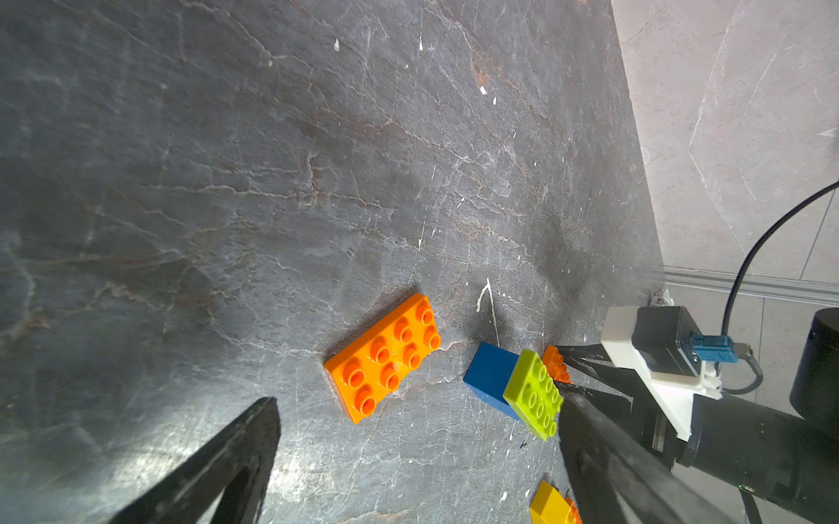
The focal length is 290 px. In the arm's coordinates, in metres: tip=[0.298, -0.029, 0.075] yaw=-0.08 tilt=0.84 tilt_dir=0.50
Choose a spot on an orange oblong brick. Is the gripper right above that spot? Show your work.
Orange oblong brick: at (368, 370)
Where the gripper would land: (338, 363)
Error right in the picture ≈ 0.016 m
Error up in the picture ≈ -0.007 m
Picture right, in the arm's axes = (cos(yaw), sin(yaw)) = (cos(-0.08), sin(-0.08)) = (0.997, -0.080)
Picture up, in the arm's axes = (-sin(yaw), cos(yaw)) = (0.080, 0.997)
Move = error right * picture right + error up * picture up = 0.016 * (0.997, -0.080) + (-0.007) * (0.080, 0.997) = (0.015, -0.008) m
New position = tip + move = (0.298, -0.029) + (0.015, -0.008) = (0.313, -0.037) m
Length of the move = sqrt(0.015^2 + (-0.008)^2) = 0.017 m
Lined up (within 0.02 m)? 0.017 < 0.02, so yes
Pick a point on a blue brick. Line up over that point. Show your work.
Blue brick: at (494, 363)
Where the gripper would land: (338, 363)
Error right in the picture ≈ 0.117 m
Error up in the picture ≈ -0.031 m
Picture right, in the arm's axes = (cos(yaw), sin(yaw)) = (cos(-0.08), sin(-0.08)) = (0.997, -0.080)
Picture up, in the arm's axes = (-sin(yaw), cos(yaw)) = (0.080, 0.997)
Move = error right * picture right + error up * picture up = 0.117 * (0.997, -0.080) + (-0.031) * (0.080, 0.997) = (0.114, -0.040) m
New position = tip + move = (0.298, -0.029) + (0.114, -0.040) = (0.412, -0.069) m
Length of the move = sqrt(0.114^2 + (-0.040)^2) = 0.121 m
Lined up before moving (within 0.02 m)? 0.121 >= 0.02, so no
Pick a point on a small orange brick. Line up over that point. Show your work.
Small orange brick: at (557, 359)
Where the gripper would land: (338, 363)
Error right in the picture ≈ 0.240 m
Error up in the picture ≈ -0.063 m
Picture right, in the arm's axes = (cos(yaw), sin(yaw)) = (cos(-0.08), sin(-0.08)) = (0.997, -0.080)
Picture up, in the arm's axes = (-sin(yaw), cos(yaw)) = (0.080, 0.997)
Move = error right * picture right + error up * picture up = 0.240 * (0.997, -0.080) + (-0.063) * (0.080, 0.997) = (0.234, -0.082) m
New position = tip + move = (0.298, -0.029) + (0.234, -0.082) = (0.532, -0.111) m
Length of the move = sqrt(0.234^2 + (-0.082)^2) = 0.248 m
Lined up before moving (within 0.02 m)? 0.248 >= 0.02, so no
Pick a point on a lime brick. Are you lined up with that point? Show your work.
Lime brick: at (531, 394)
Where the gripper would land: (338, 363)
Error right in the picture ≈ 0.106 m
Error up in the picture ≈ -0.036 m
Picture right, in the arm's axes = (cos(yaw), sin(yaw)) = (cos(-0.08), sin(-0.08)) = (0.997, -0.080)
Picture up, in the arm's axes = (-sin(yaw), cos(yaw)) = (0.080, 0.997)
Move = error right * picture right + error up * picture up = 0.106 * (0.997, -0.080) + (-0.036) * (0.080, 0.997) = (0.103, -0.044) m
New position = tip + move = (0.298, -0.029) + (0.103, -0.044) = (0.401, -0.073) m
Length of the move = sqrt(0.103^2 + (-0.044)^2) = 0.112 m
Lined up (within 0.02 m)? 0.112 >= 0.02, so no
